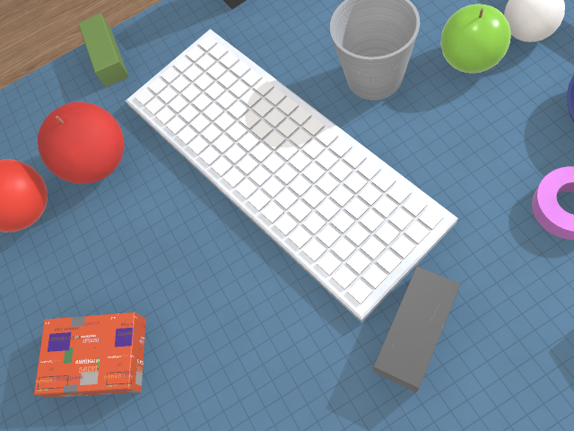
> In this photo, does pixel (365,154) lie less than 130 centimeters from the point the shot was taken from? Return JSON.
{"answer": true}
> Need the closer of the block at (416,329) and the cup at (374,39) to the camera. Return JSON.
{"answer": "block"}
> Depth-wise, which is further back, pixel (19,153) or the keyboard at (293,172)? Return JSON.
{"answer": "pixel (19,153)"}
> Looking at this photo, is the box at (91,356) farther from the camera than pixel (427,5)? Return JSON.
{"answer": false}
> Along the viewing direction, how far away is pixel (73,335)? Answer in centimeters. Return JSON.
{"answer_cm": 49.6}
